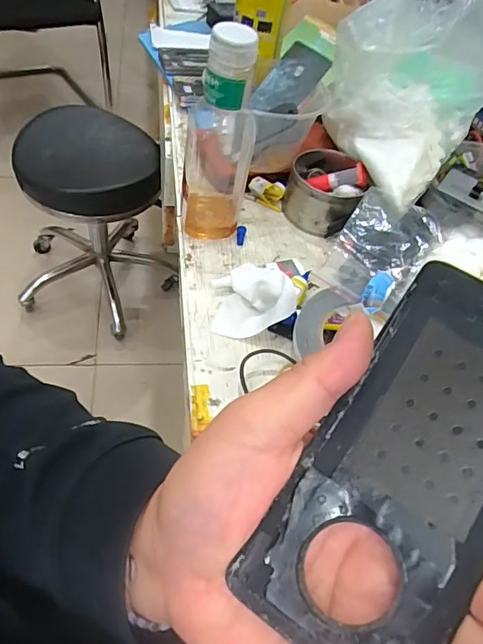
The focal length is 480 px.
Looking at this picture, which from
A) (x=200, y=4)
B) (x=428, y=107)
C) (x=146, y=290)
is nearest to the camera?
(x=428, y=107)

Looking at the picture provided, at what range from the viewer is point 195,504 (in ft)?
0.572

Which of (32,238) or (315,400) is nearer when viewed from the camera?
(315,400)

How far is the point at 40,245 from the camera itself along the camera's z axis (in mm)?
1559

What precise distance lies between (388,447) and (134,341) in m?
1.289

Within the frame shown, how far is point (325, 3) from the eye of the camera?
813 mm

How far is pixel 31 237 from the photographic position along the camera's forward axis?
1560 mm

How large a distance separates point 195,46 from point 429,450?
0.795m

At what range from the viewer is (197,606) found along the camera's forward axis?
182 mm

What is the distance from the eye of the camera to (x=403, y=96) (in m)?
0.506

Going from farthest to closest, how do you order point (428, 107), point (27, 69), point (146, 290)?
point (27, 69) > point (146, 290) > point (428, 107)

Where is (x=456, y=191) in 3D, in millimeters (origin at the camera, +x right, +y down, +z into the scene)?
(237, -144, 531)

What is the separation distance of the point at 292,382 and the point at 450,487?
68mm

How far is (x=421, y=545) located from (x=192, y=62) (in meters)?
0.792

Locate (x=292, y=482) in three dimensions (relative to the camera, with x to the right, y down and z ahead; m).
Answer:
(0.020, 0.062, 0.186)

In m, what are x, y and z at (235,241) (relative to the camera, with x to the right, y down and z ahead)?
(-0.007, -0.091, 0.545)

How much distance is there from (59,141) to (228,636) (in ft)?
3.838

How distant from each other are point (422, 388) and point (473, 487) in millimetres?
39

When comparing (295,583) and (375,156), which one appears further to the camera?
(375,156)

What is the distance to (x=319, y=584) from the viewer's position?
186 millimetres

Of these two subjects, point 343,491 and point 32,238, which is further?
point 32,238

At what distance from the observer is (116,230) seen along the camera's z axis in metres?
1.496

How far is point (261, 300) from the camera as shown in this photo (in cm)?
47.3
